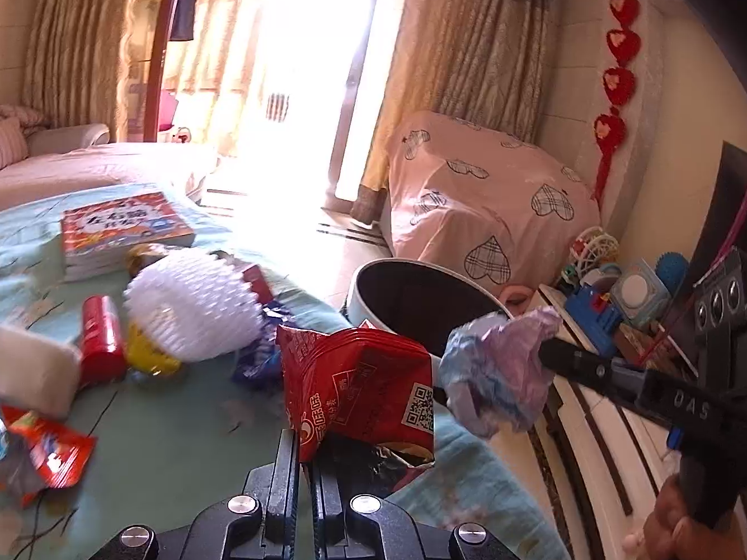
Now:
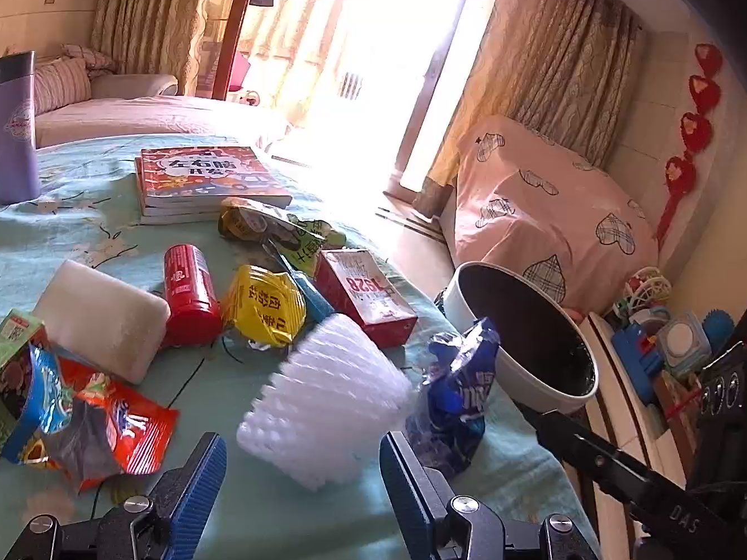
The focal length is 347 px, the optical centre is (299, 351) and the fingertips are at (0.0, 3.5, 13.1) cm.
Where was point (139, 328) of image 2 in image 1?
[56, 373]
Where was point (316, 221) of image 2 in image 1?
[215, 252]
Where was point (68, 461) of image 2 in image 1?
[14, 486]
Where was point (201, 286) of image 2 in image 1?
[108, 330]
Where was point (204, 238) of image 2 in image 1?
[118, 286]
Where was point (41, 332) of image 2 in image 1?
out of view
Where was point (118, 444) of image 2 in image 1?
[43, 465]
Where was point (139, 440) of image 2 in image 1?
[64, 461]
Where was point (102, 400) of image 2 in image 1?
[25, 431]
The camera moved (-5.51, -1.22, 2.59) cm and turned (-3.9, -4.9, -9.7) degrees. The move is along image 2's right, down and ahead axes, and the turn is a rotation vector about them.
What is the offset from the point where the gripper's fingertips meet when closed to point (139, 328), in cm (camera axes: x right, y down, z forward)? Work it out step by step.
Same point in image 1: (56, 373)
Lens distortion: too large to triangulate
Depth ≈ 17.1 cm
Right of the camera ≈ -8.5 cm
Down from the camera ≈ -1.2 cm
Offset = (right, down, depth) − fingertips = (-8.5, -1.2, 17.1) − (0.0, 3.5, 13.1) = (-8.5, -4.7, 4.0) cm
Would the fingertips close on that exact spot? no
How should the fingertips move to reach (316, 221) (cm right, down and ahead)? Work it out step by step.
Same point in image 1: (215, 252)
Lens distortion: too large to triangulate
Depth ≈ 32.4 cm
Right of the camera ≈ 1.7 cm
Down from the camera ≈ -12.8 cm
Offset = (right, down, depth) − fingertips = (1.7, -12.8, 32.4) − (0.0, 3.5, 13.1) = (1.7, -16.3, 19.3) cm
Would the fingertips close on that exact spot? no
